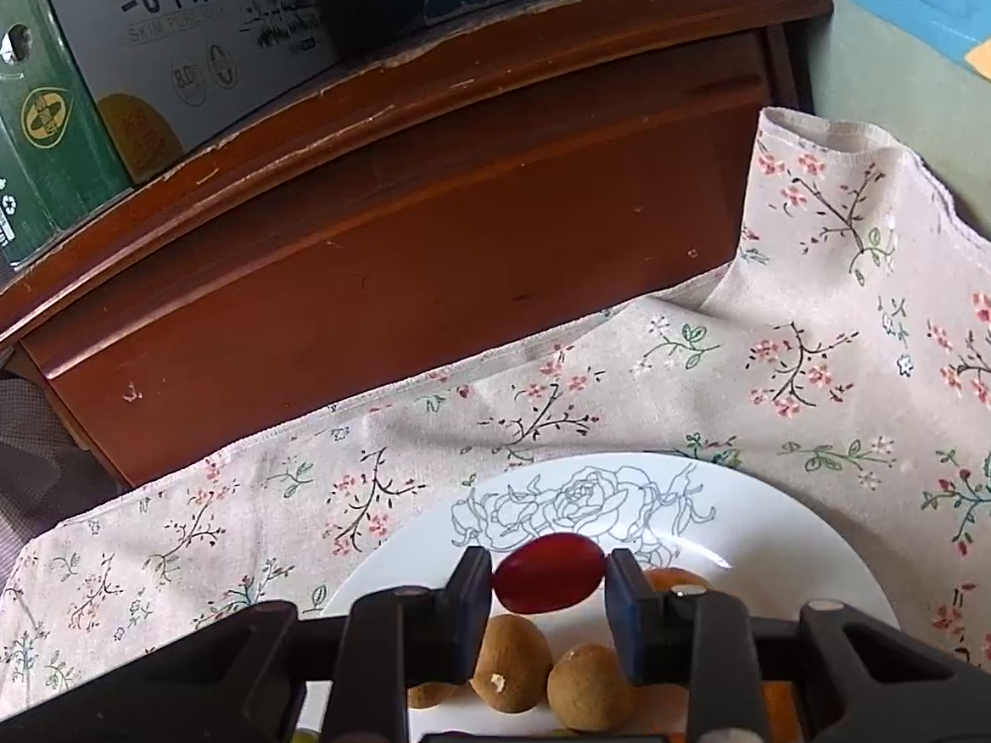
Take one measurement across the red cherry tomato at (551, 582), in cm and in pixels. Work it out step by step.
Real span ≈ 1.7 cm
Endpoints: (536, 539), (561, 608)
Span in the image = √((561 - 536)² + (608 - 539)²) = 73 px
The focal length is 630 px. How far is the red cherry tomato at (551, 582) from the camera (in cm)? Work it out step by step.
Depth = focal length × real span / span in the image = 630 × 1.7 / 73 = 14.7 cm
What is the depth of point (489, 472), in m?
0.260
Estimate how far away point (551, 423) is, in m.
0.284
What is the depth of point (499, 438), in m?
0.287
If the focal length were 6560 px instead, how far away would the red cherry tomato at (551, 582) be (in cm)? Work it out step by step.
Depth = focal length × real span / span in the image = 6560 × 1.7 / 73 = 152.8 cm
